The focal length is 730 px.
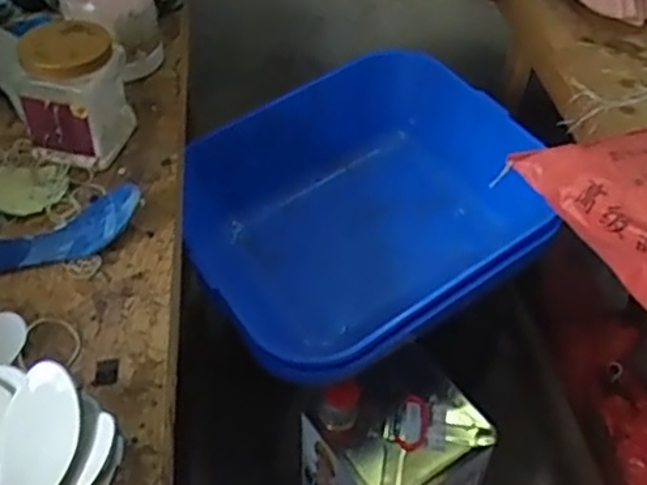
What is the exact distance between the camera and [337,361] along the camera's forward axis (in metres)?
1.084

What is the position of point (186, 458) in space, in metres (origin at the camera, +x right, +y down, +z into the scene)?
(-0.256, 0.401, 1.407)

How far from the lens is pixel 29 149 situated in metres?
1.078

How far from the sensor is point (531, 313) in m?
1.655

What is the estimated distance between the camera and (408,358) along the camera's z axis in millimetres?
1225

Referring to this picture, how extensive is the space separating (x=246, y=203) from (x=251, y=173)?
2.26 inches

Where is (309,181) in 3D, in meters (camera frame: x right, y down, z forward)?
(-0.027, -0.121, 1.419)

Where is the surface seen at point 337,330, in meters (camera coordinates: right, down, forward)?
(0.026, 0.155, 1.323)

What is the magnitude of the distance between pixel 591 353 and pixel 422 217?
1.890ft

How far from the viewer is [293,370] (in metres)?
1.101

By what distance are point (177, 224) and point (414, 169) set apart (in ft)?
1.944

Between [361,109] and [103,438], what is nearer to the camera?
[103,438]

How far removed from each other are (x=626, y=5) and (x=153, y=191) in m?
0.980

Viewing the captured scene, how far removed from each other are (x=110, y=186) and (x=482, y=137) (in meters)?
0.678

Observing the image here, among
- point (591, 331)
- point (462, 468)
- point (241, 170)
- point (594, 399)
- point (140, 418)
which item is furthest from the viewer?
point (591, 331)

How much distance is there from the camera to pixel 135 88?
1.164 m

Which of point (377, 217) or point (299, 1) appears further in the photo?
point (299, 1)

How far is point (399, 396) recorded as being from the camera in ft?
3.963

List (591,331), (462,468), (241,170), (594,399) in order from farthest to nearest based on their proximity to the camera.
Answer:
(591,331) → (594,399) → (241,170) → (462,468)

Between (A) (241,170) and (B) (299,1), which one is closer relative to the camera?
(A) (241,170)

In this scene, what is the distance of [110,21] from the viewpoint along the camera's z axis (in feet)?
3.689

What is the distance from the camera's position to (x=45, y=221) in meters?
0.980

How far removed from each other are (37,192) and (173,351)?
330 mm
